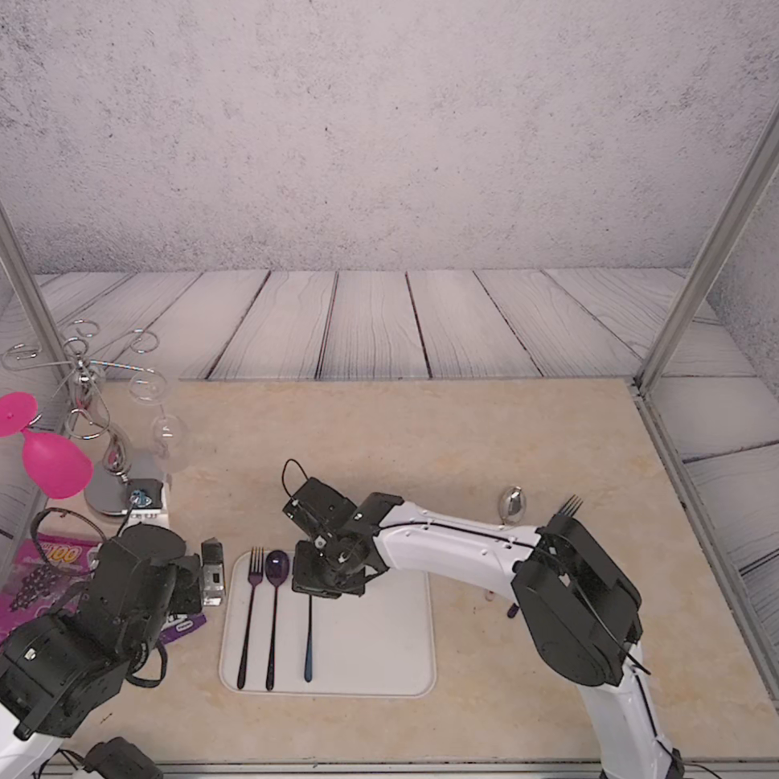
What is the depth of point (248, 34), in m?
0.808
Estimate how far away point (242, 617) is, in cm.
91.0
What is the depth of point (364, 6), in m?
0.783
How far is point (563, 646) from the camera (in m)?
0.524
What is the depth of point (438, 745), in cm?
80.6
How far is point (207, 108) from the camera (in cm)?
87.9
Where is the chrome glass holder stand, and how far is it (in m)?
(92, 382), 0.837 m
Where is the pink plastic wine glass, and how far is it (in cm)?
(57, 465), 87.8 cm
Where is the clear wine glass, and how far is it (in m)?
(174, 445), 0.957 m
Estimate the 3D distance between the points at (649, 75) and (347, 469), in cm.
74.5
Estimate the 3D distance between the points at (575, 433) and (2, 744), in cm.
102.9
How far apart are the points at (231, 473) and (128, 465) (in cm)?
18.0
